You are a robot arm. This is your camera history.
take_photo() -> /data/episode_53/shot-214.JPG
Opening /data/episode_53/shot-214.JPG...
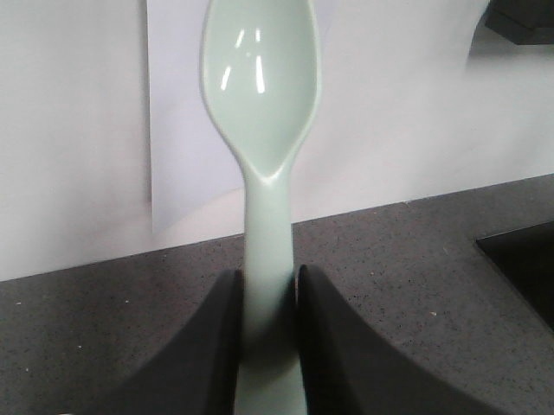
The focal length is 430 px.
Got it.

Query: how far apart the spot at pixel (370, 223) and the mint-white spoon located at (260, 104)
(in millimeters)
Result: Close to 581 mm.
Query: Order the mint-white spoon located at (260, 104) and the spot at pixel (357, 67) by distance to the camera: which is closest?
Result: The mint-white spoon located at (260, 104), by the look of it.
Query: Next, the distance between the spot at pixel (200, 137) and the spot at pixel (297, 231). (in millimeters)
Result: 260 mm or so.
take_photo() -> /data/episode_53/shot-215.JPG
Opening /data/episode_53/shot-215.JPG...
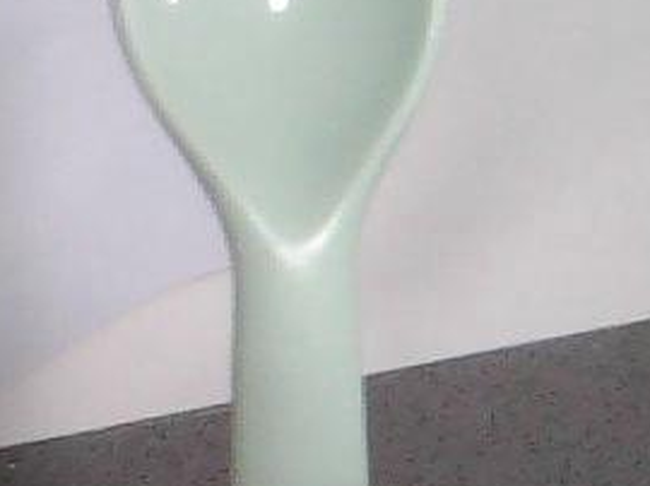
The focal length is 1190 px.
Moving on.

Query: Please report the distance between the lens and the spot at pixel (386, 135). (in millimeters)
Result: 120 mm, roughly.
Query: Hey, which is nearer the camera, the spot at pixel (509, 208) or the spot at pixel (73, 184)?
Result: That's the spot at pixel (73, 184).
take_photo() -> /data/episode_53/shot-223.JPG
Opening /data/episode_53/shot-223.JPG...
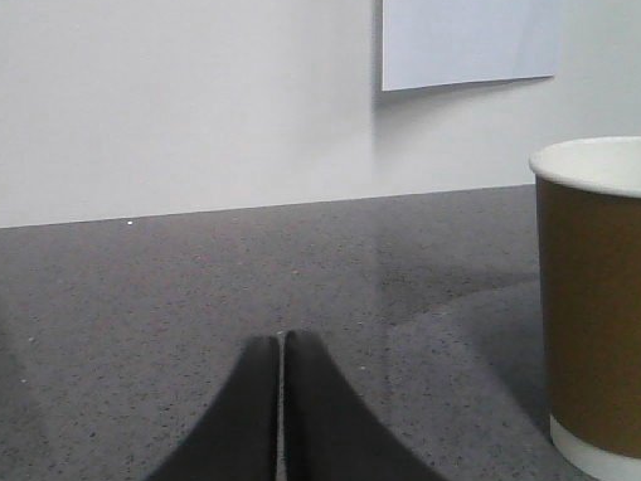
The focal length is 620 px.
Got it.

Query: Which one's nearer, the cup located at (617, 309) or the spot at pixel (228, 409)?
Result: The spot at pixel (228, 409), it seems.
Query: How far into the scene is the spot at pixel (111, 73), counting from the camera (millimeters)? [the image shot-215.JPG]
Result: Close to 422 mm.
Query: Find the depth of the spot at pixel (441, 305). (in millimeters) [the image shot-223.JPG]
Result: 426 mm or so.
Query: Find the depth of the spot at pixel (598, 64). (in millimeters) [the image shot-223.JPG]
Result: It's about 644 mm away.
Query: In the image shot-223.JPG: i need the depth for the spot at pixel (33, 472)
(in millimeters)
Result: Looks like 278 mm.
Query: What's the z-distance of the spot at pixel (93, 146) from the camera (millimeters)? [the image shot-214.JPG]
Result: Roughly 438 mm from the viewpoint.
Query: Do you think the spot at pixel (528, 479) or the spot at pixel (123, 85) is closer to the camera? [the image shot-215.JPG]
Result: Pretty sure it's the spot at pixel (123, 85).
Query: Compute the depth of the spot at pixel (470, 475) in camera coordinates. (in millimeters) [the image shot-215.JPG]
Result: It's about 608 mm away.
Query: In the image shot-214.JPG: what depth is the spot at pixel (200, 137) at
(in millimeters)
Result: Roughly 437 mm from the viewpoint.
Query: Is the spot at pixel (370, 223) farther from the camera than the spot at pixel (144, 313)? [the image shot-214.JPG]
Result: Yes
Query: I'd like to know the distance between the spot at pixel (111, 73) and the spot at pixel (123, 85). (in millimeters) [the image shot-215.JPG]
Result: It comes to 8 mm.
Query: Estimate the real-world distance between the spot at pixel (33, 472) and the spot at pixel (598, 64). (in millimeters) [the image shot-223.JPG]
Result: Approximately 617 mm.
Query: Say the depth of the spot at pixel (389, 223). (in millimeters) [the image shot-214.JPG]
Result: Around 678 mm.
